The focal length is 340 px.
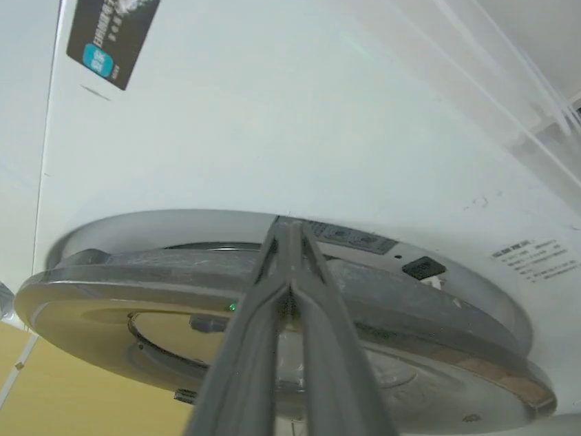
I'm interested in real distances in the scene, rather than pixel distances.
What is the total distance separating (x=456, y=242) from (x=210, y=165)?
0.455 ft

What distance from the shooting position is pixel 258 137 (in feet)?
0.489

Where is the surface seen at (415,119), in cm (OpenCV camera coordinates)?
(5.0, -3.9, 13.5)

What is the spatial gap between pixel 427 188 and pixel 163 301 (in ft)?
0.450

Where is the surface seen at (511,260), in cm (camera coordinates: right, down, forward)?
(12.7, 2.4, 19.4)

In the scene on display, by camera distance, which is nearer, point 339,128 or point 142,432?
point 339,128

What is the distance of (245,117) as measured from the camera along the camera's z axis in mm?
143

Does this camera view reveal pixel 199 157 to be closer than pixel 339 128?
No

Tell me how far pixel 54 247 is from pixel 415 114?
26.6 cm

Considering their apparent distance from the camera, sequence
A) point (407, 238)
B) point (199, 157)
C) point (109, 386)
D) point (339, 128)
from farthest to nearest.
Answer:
point (109, 386), point (407, 238), point (199, 157), point (339, 128)

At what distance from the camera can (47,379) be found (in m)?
0.898

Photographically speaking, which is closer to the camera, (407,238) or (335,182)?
(335,182)

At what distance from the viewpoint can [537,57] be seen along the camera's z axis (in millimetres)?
585

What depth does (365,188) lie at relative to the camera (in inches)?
6.49

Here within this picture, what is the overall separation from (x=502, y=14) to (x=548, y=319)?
0.527 m

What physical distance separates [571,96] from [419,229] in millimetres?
683

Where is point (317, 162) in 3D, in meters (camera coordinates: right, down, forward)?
(0.012, -0.026, 0.156)

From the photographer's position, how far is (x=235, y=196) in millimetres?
181

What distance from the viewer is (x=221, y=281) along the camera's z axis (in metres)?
0.157

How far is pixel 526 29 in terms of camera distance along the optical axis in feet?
1.818

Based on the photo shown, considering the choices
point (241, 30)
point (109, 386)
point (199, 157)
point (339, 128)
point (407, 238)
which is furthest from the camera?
point (109, 386)

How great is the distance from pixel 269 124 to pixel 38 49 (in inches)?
3.90

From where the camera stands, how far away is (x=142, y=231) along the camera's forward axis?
0.691 feet
